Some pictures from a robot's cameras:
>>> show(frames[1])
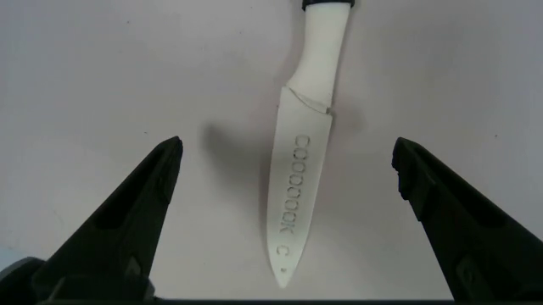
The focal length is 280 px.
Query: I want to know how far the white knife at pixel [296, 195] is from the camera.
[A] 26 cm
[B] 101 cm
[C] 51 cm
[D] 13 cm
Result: [D] 13 cm
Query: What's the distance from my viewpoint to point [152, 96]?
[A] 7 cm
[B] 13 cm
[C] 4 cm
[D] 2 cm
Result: [B] 13 cm
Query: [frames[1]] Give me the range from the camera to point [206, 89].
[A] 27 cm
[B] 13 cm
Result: [B] 13 cm
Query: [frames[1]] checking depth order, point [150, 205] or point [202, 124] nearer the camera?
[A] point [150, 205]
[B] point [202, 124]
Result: [A] point [150, 205]
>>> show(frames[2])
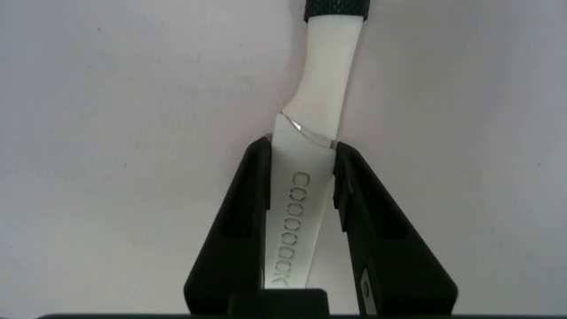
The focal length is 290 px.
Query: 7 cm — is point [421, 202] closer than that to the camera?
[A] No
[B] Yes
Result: [A] No
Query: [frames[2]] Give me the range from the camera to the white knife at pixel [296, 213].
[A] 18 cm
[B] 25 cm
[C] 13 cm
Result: [C] 13 cm
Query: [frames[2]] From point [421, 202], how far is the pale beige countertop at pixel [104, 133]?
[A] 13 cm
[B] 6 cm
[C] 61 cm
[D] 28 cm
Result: [A] 13 cm
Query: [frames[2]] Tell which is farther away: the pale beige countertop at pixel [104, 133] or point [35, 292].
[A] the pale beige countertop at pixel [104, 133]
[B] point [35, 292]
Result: [B] point [35, 292]
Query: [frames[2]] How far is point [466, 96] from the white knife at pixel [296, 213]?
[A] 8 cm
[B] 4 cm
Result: [A] 8 cm
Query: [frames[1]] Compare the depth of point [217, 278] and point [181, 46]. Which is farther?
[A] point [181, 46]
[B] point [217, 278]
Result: [B] point [217, 278]
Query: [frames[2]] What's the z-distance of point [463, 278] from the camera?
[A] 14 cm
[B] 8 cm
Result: [A] 14 cm
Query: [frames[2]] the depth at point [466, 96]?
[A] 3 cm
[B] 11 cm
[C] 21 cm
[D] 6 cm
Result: [B] 11 cm
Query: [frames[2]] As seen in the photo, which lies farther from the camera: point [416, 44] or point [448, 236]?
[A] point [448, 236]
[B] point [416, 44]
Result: [A] point [448, 236]
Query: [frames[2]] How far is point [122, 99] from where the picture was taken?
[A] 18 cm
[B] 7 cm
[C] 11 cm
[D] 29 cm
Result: [C] 11 cm
